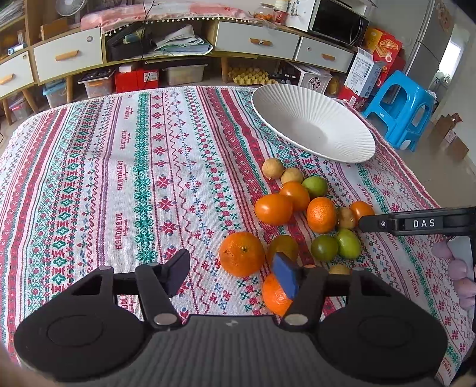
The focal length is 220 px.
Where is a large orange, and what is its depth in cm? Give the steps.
Location: (241, 254)
Endpoints: (220, 263), (262, 245)
Apparent size = sqrt((262 - 220)^2 + (263 - 245)^2) = 46 px
True size: about 3.7 cm
Distance = focal length * true size / apparent size = 220 * 3.7 / 46 = 17.7 cm
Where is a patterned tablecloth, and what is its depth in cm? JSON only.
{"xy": [142, 185], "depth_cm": 22.8}
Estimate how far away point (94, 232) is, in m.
0.185
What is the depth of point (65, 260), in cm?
16.3
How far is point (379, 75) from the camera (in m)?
1.058
